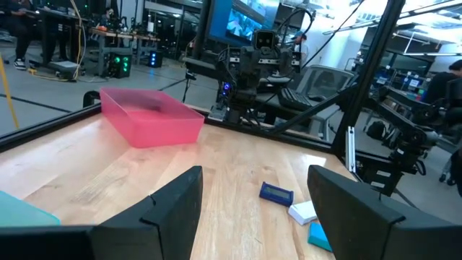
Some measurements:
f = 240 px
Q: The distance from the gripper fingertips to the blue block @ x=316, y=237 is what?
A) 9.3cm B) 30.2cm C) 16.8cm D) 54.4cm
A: B)
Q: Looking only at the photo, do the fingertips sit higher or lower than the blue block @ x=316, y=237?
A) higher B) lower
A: A)
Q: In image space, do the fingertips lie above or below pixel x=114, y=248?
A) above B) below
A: A)
